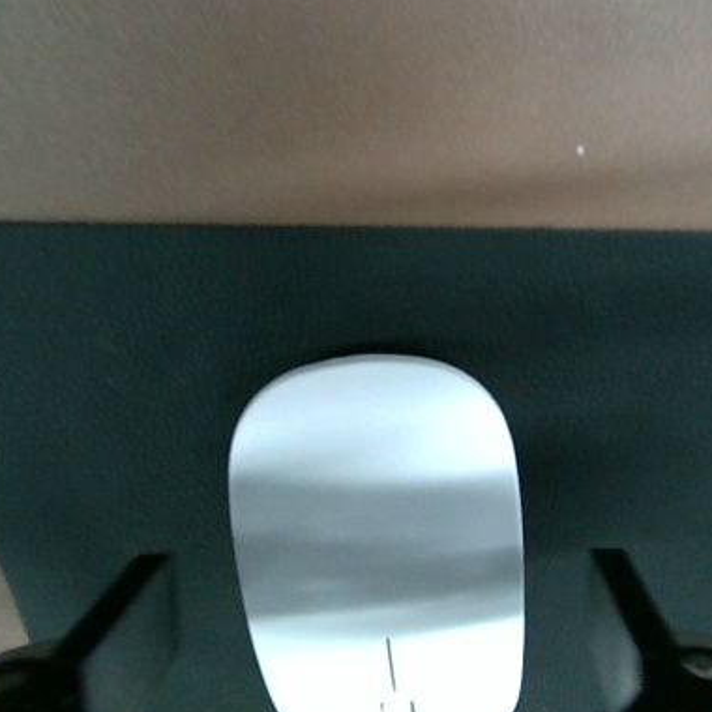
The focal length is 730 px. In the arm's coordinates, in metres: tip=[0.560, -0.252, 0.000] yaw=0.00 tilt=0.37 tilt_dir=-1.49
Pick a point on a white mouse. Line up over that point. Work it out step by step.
White mouse: at (375, 540)
Spot straight below the gripper: (385, 567)
Offset right in the picture ≈ -0.001 m
Offset up in the picture ≈ 0.019 m
Picture right, in the arm's axes = (cos(yaw), sin(yaw)) = (cos(0.00), sin(0.00)) = (1.000, 0.000)
Picture up, in the arm's axes = (-sin(yaw), cos(yaw)) = (0.000, 1.000)
Move = offset right * picture right + offset up * picture up = -0.001 * (1.000, 0.000) + 0.019 * (0.000, 1.000) = (-0.001, 0.019) m
New position = tip + move = (0.560, -0.252) + (-0.001, 0.019) = (0.559, -0.233) m
Length of the move = sqrt((-0.001)^2 + 0.019^2) = 0.019 m
Lined up already (within 0.02 m)? 0.019 < 0.02, so yes
